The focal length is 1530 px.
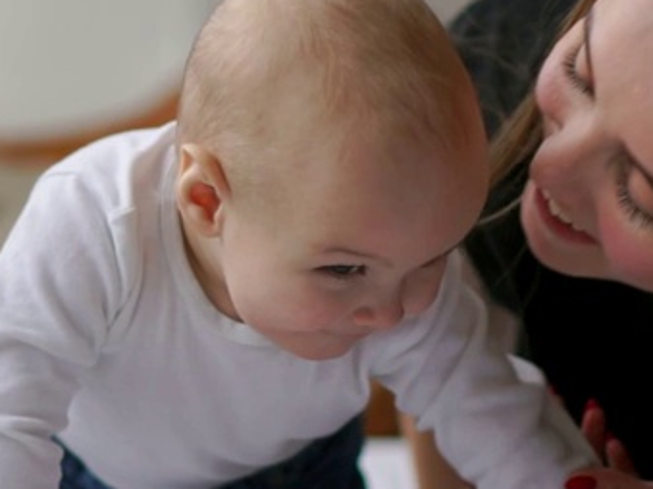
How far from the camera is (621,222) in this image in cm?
94

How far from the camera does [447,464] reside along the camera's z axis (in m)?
1.30

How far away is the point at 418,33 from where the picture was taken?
2.78ft

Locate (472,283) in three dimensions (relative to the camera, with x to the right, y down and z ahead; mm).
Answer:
(108, 29, 1128)

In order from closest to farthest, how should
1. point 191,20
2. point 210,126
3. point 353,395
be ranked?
point 210,126
point 353,395
point 191,20

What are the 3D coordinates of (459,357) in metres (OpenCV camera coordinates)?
(0.09, 0.08, 1.03)

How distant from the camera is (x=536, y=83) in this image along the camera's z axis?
1.05 metres

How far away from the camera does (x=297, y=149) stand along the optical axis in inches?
33.3

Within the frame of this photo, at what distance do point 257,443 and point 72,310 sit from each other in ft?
0.66

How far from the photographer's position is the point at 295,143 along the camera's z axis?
84 cm

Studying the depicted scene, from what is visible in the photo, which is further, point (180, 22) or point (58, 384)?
point (180, 22)

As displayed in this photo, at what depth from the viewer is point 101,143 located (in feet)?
3.41

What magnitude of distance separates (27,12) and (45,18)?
0.13ft

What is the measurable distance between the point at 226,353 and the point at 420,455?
370 millimetres

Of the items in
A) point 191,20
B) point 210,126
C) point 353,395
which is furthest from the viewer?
point 191,20

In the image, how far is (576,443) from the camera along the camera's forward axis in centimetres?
107

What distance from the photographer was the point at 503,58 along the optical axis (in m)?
1.20

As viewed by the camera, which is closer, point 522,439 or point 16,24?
point 522,439

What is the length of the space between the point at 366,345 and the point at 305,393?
5 centimetres

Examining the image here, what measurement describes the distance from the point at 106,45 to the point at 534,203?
202cm

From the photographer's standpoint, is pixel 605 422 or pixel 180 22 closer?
pixel 605 422

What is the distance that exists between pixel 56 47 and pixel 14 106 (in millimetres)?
142

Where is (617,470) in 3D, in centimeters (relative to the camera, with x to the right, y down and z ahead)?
(20, 16, 107)
